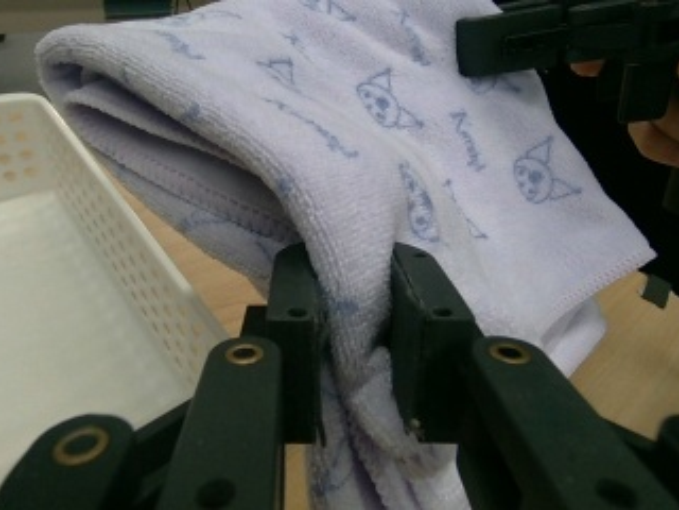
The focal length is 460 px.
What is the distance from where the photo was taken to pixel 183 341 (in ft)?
0.804

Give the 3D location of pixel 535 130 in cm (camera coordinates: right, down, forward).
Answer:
(8.7, -5.5, 21.2)

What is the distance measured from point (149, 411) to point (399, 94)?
217 millimetres

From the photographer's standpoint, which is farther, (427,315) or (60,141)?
(60,141)

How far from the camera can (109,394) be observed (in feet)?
0.850

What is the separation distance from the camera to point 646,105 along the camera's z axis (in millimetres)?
210

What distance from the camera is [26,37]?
1731 millimetres

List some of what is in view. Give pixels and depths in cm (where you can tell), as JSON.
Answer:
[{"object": "cloth", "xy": [353, 319], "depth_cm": 9.3}, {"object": "towel", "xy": [363, 128]}, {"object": "basket", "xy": [13, 264], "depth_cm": 30.7}]

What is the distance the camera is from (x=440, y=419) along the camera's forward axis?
0.083m

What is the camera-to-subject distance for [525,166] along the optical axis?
0.201m

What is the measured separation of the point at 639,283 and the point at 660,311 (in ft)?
0.113

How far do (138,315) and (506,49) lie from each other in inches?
10.05

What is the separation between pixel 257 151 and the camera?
0.091 m

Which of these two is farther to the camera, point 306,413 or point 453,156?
point 453,156

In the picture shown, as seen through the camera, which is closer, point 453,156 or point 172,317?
point 453,156

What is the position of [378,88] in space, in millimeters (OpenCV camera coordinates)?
(15, -63, 177)

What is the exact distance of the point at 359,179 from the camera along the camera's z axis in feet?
0.334

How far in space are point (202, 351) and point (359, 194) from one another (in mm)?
163
